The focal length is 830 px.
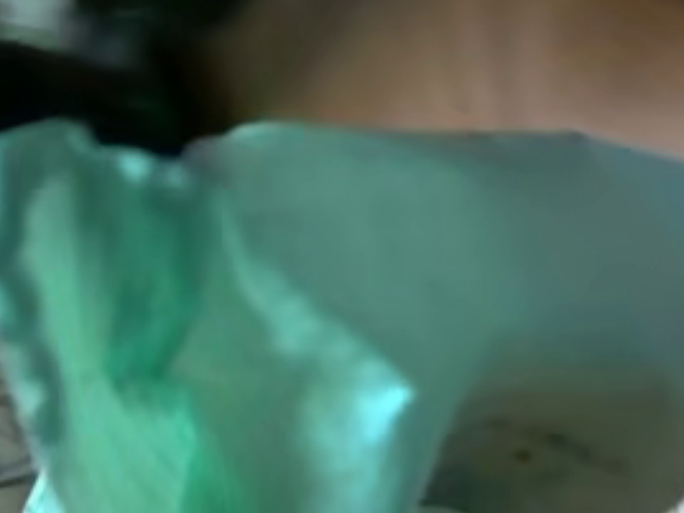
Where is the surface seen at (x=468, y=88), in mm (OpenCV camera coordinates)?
(42, -58, 292)

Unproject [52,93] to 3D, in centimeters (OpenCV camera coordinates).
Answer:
(-12.6, -7.1, 34.6)

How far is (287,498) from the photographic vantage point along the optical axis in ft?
0.237

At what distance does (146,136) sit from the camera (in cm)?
37.3

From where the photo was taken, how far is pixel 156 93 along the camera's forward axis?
38.3 cm

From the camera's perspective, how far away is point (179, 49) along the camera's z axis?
40.5cm

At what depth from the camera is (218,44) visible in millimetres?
386

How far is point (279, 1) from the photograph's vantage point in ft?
1.189

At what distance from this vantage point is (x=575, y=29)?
270 mm

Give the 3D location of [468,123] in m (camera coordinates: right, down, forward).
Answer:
(0.042, -0.045, 0.291)

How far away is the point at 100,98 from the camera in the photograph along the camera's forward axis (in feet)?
1.185

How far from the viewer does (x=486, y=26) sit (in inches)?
11.46
